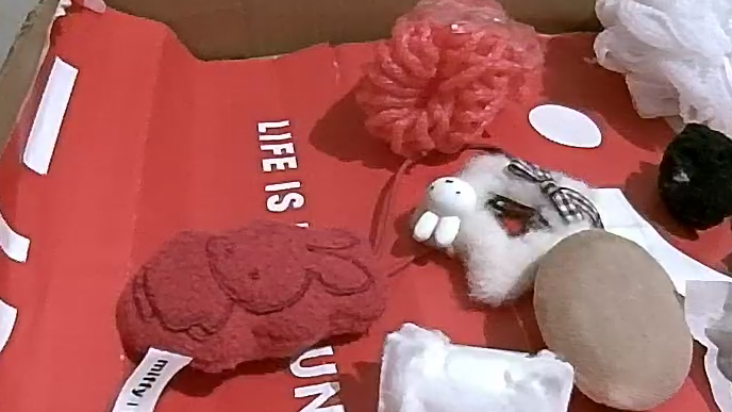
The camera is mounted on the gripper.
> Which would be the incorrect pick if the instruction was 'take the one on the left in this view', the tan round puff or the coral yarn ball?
The tan round puff.
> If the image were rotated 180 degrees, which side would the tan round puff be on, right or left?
Left.
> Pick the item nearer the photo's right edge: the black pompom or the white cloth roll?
The black pompom.
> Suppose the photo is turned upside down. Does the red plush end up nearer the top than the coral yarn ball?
Yes.
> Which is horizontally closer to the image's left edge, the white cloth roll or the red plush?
The red plush.
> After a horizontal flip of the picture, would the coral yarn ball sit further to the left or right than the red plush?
Left.
